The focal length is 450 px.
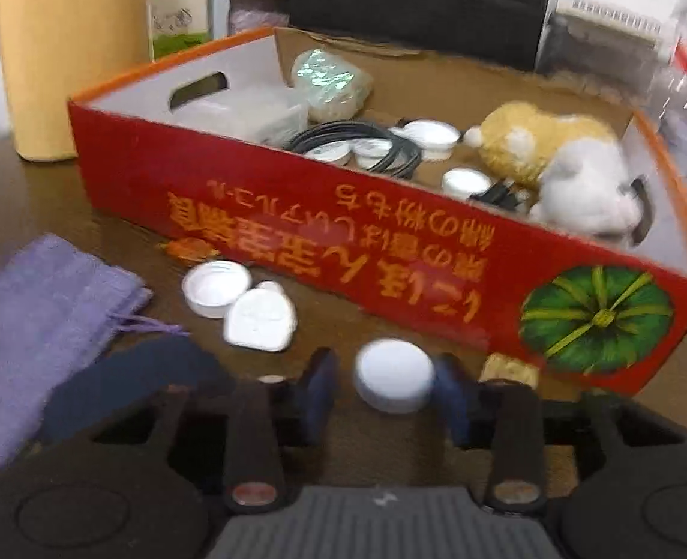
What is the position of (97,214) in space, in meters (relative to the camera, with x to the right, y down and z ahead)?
(-0.154, -0.038, 0.247)

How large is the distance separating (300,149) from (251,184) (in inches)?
4.46

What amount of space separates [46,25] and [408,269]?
0.997ft

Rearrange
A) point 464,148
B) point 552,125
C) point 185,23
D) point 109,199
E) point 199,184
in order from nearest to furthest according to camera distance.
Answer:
1. point 199,184
2. point 109,199
3. point 552,125
4. point 464,148
5. point 185,23

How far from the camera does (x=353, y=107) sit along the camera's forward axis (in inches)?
13.20

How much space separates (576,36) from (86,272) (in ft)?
1.265

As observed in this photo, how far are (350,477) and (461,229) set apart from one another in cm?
9.2

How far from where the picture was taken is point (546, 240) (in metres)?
0.136

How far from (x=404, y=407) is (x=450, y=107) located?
26.5cm

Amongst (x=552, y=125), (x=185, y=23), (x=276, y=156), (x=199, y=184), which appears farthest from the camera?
(x=185, y=23)

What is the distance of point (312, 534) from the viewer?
51 millimetres

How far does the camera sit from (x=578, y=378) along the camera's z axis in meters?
0.166

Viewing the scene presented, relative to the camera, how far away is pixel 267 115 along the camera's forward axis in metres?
0.280

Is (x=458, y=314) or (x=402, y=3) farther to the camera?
(x=402, y=3)

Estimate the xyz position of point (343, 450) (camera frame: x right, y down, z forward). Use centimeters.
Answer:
(-0.1, 6.0, 14.9)

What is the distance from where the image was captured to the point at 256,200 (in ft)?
0.598

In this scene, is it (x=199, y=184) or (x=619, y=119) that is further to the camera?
(x=619, y=119)

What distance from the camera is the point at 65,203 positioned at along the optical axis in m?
0.255

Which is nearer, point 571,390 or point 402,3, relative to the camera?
point 571,390

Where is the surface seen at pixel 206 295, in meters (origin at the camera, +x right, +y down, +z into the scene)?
(-0.060, 0.007, 0.190)

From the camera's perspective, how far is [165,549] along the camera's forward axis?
1.78 inches

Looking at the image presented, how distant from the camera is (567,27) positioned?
0.948 feet

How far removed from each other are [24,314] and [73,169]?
16.4cm
